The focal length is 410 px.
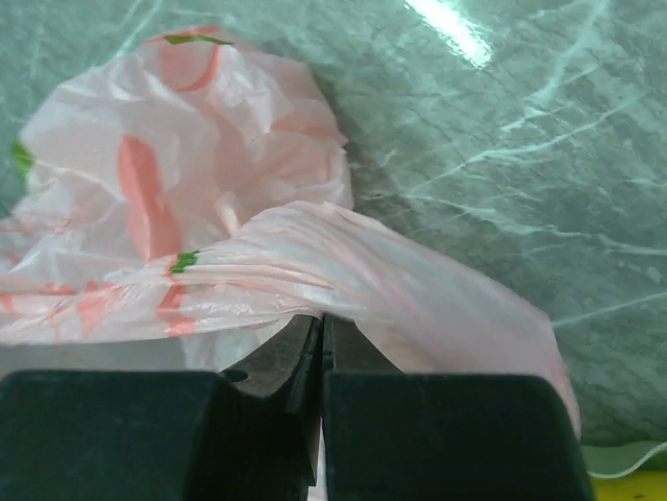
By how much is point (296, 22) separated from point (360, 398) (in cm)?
25.8

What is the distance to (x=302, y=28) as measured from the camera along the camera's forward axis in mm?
243

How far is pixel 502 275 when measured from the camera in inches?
9.51

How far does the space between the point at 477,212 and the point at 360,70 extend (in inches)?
4.20

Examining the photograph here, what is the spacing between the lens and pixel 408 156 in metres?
0.242

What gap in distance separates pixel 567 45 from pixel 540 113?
33 millimetres

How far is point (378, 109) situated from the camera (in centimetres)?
24.0

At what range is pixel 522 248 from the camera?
0.764 feet

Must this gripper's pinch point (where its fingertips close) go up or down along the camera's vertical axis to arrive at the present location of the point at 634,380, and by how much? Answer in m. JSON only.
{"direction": "down", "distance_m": 0.057}

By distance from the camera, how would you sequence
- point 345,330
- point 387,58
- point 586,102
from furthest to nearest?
point 387,58 → point 586,102 → point 345,330

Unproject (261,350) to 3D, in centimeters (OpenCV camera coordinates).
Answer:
(-1.8, 2.3, 9.1)

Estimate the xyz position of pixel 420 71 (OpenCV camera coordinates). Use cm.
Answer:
(4.4, -9.8, 22.6)

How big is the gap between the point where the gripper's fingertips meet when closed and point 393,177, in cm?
12.3

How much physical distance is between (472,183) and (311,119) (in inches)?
3.86

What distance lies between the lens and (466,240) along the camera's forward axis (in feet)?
0.798

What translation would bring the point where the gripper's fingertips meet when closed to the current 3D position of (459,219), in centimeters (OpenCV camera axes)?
(7.5, -3.5, 9.2)

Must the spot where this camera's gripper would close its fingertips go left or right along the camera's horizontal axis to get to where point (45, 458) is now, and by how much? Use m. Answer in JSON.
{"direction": "left", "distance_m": 0.017}

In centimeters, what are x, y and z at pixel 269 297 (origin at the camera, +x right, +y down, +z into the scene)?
(-2.4, 1.7, 13.7)

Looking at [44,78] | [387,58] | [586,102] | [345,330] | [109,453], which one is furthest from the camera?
[44,78]

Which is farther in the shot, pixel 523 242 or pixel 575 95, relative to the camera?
pixel 523 242

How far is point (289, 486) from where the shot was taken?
0.070 meters

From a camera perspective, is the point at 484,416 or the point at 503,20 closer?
the point at 484,416

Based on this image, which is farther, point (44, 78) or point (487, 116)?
point (44, 78)

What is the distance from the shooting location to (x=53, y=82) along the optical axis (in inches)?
12.94

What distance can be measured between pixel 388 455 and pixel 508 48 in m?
0.227

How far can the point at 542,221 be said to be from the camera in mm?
225

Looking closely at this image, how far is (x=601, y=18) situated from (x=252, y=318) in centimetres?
20.7
